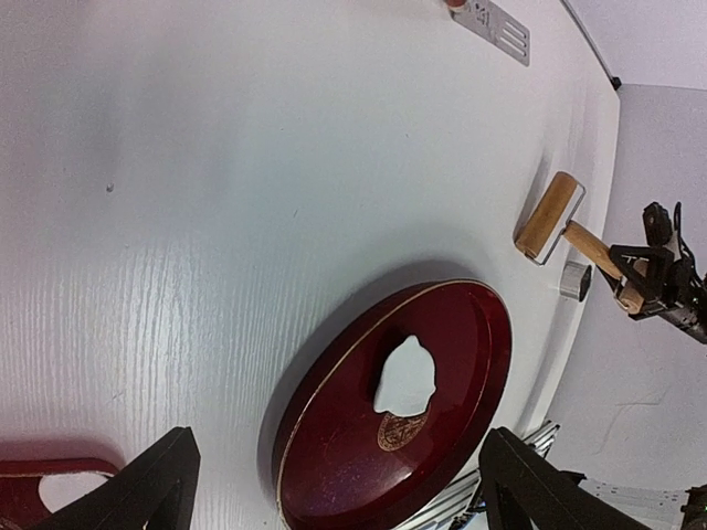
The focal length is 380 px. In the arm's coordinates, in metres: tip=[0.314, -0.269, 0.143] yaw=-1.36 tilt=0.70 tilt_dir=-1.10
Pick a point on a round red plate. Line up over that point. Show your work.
Round red plate: pixel (355, 468)
Where the gripper would land: (188, 297)
Gap right in the picture ≈ 0.117 m
Gap up in the picture ≈ -0.203 m
Picture right, in the arm's axes = (cos(yaw), sin(yaw)) = (cos(-1.36), sin(-1.36)) = (0.209, -0.978)
Picture up, in the arm's axes = (-sin(yaw), cos(yaw)) = (0.978, 0.209)
Move = gap right × picture right + gap up × picture up = 0.117 × (0.209, -0.978) + (-0.203) × (0.978, 0.209) = (-0.174, -0.157) m
New position = tip + move = (0.314, -0.269) + (-0.174, -0.157) = (0.140, -0.426) m
Distance to move = √((-0.174)² + (-0.157)²) = 0.234 m
Lined up before moving (within 0.02 m)? 0.234 ≥ 0.02, so no
